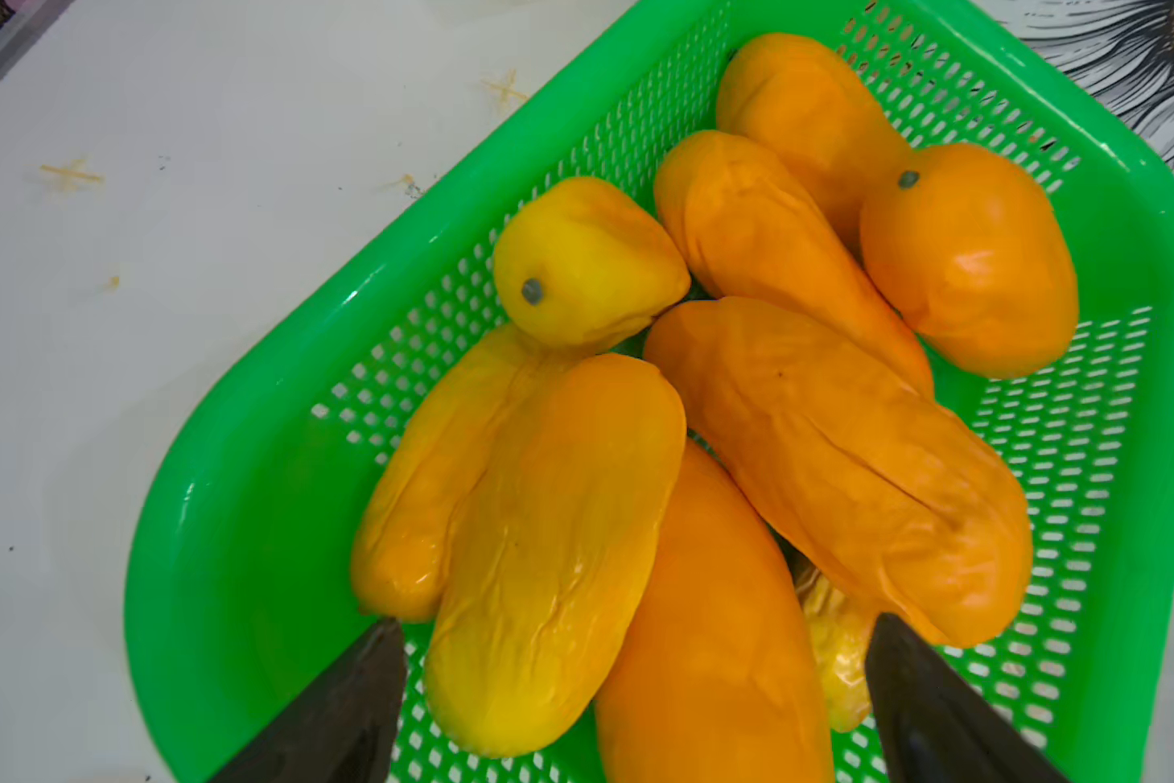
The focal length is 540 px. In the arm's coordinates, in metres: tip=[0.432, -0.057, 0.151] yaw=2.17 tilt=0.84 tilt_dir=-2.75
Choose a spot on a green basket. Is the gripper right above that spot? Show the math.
Green basket: at (238, 605)
Going straight down, the gripper lands at: (598, 616)
Gap right in the picture ≈ -0.087 m
Gap up in the picture ≈ 0.004 m
Picture right, in the arm's axes = (cos(yaw), sin(yaw)) = (cos(2.17), sin(2.17)) = (-0.564, 0.826)
Picture up, in the arm's axes = (-sin(yaw), cos(yaw)) = (-0.826, -0.564)
Move = gap right · picture right + gap up · picture up = -0.087 · (-0.564, 0.826) + 0.004 · (-0.826, -0.564) = (0.046, -0.074) m
Goal = tip + move = (0.432, -0.057) + (0.046, -0.074) = (0.478, -0.131) m
Length of the move = √(0.046² + (-0.074)²) = 0.087 m
Lined up (within 0.02 m)? 0.087 ≥ 0.02, so no
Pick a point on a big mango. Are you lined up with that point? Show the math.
Big mango: at (555, 537)
Going straight down, the gripper lands at: (598, 616)
Gap right in the picture ≈ -0.013 m
Gap up in the picture ≈ 0.018 m
Picture right, in the arm's axes = (cos(yaw), sin(yaw)) = (cos(2.17), sin(2.17)) = (-0.564, 0.826)
Picture up, in the arm's axes = (-sin(yaw), cos(yaw)) = (-0.826, -0.564)
Move = gap right · picture right + gap up · picture up = -0.013 · (-0.564, 0.826) + 0.018 · (-0.826, -0.564) = (-0.008, -0.021) m
Goal = tip + move = (0.432, -0.057) + (-0.008, -0.021) = (0.424, -0.078) m
Length of the move = √((-0.008)² + (-0.021)²) = 0.022 m
Lined up (within 0.02 m)? 0.022 ≥ 0.02, so no
